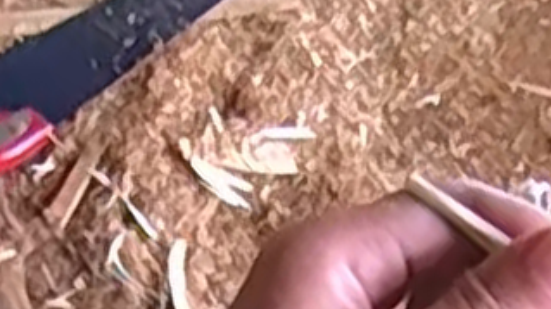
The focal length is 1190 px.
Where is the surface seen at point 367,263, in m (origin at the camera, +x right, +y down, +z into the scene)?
(0.022, 0.026, 0.288)

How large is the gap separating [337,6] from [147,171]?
20.9 cm

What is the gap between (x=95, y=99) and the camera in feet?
2.696

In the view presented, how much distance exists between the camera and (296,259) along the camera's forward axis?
0.282 metres

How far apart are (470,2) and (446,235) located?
63.6 centimetres

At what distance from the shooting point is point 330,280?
0.280m

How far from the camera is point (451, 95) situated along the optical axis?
34.05 inches

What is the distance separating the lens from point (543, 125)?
856mm

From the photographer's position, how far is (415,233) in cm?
29.3

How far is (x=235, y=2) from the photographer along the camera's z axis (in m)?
0.881

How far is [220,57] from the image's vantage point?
843 millimetres

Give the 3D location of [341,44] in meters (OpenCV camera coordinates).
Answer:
(0.047, -0.080, 0.872)

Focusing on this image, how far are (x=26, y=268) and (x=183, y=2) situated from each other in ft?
0.788

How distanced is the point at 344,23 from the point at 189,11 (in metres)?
0.115

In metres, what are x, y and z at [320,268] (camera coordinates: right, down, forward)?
(0.010, 0.027, 0.281)

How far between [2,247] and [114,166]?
91 millimetres

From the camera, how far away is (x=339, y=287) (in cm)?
28.1
